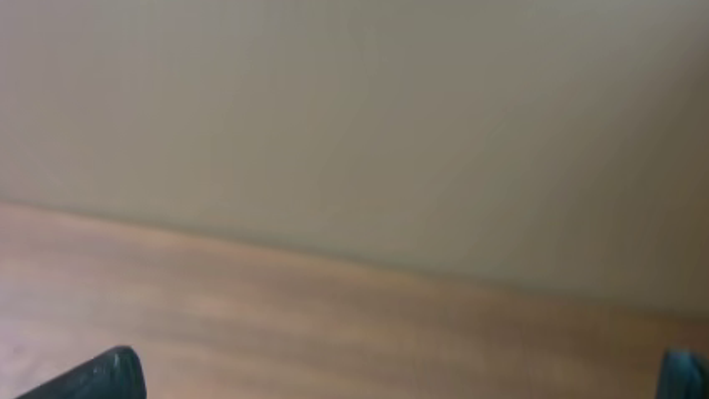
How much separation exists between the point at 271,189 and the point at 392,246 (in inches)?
7.93

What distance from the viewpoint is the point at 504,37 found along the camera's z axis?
0.676 m

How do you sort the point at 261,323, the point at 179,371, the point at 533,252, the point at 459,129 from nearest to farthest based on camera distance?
the point at 179,371 → the point at 261,323 → the point at 459,129 → the point at 533,252

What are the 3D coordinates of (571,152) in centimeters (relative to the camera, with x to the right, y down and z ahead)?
(30.0, -6.4, 72.0)

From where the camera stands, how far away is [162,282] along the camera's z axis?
749mm

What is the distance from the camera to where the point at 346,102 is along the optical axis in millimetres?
749

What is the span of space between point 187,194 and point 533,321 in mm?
543

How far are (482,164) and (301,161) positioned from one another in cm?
26.2

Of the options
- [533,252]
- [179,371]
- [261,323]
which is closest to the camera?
[179,371]

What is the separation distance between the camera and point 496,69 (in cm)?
69.4

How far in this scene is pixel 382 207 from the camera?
0.804 meters

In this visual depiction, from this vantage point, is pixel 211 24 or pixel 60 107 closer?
pixel 211 24

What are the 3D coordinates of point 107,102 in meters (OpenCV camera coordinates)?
(-0.353, -0.141, 0.812)

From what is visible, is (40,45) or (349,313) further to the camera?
(40,45)

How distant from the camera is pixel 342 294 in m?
0.760

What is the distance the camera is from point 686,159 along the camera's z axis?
2.274 feet

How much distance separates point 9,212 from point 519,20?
80.3 cm

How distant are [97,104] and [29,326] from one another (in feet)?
1.068

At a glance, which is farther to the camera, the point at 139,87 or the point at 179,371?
the point at 139,87

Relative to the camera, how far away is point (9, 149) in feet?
2.860

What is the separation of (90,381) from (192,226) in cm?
81.7

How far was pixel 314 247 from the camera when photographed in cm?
85.2

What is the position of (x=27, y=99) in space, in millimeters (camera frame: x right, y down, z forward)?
(-474, -147, 831)
